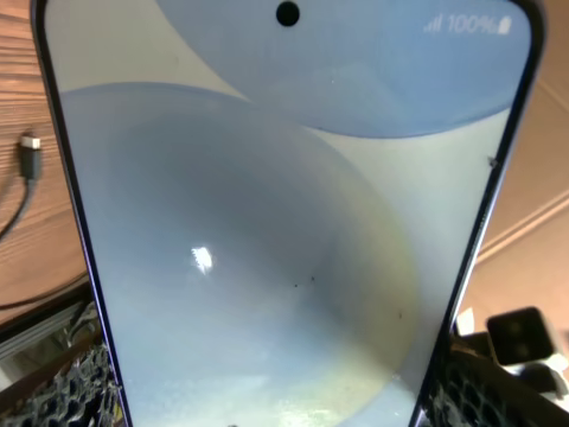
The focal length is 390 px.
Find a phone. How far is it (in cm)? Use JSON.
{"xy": [287, 129], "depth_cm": 6.5}
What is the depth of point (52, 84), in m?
0.062
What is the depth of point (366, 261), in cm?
7.5
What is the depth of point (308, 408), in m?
0.092
